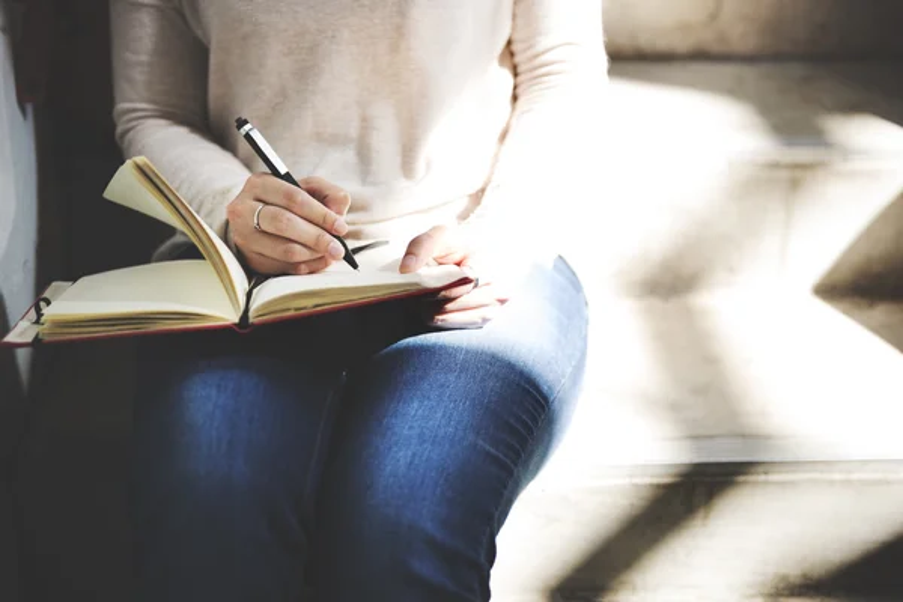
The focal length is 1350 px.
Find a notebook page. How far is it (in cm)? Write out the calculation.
Location: (146, 292)
Edge pixels: (47, 307), (221, 288)
Size in the image = √((221 − 47)² + (307 − 288)²) = 175 px
True size ≈ 12.5 cm
Distance from the camera = focal length × true size ÷ size in the image = 1350 × 12.5 ÷ 175 = 96.4 cm
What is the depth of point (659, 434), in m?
1.174
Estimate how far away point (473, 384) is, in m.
0.964
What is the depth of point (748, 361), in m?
1.269
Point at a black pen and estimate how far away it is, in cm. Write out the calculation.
Location: (279, 169)
Edge pixels: (238, 118), (357, 268)
Size in the image = √((357 − 238)² + (268 − 118)²) = 191 px
True size ≈ 13.8 cm
Distance from the camera = focal length × true size ÷ size in the image = 1350 × 13.8 ÷ 191 = 97.5 cm
